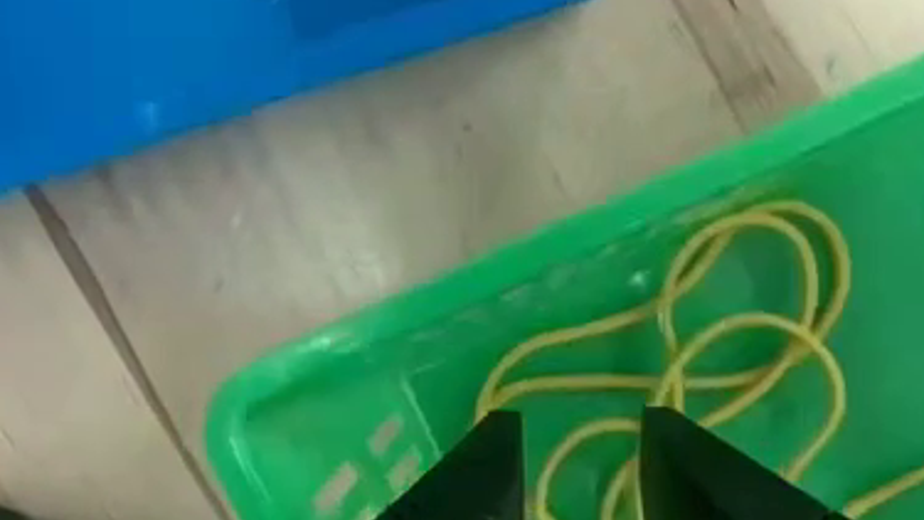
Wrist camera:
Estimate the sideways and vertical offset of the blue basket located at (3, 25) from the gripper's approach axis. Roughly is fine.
0.10 metres left / 0.06 metres up
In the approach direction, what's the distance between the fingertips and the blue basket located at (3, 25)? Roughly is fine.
approx. 0.05 metres
